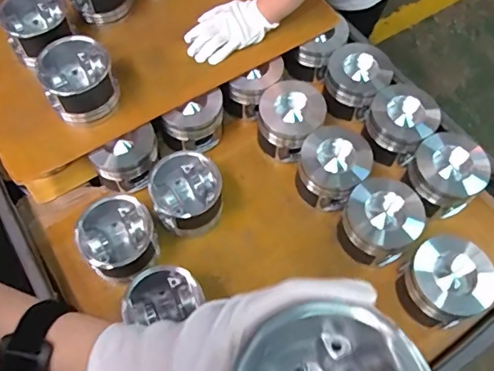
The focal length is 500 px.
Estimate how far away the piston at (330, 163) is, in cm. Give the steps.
Opposite edges: (335, 125), (335, 210)
Physical size ~ 14.2 cm
Apparent size = 210 - 125 = 85 px
Depth = focal length * physical size / apparent size = 500 * 14.2 / 85 = 83.5 cm
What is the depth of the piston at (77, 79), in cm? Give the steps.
Opposite edges: (60, 39), (98, 120)
Physical size ~ 14.7 cm
Apparent size = sqrt((98 - 60)**2 + (120 - 39)**2) = 89 px
Depth = focal length * physical size / apparent size = 500 * 14.7 / 89 = 82.6 cm
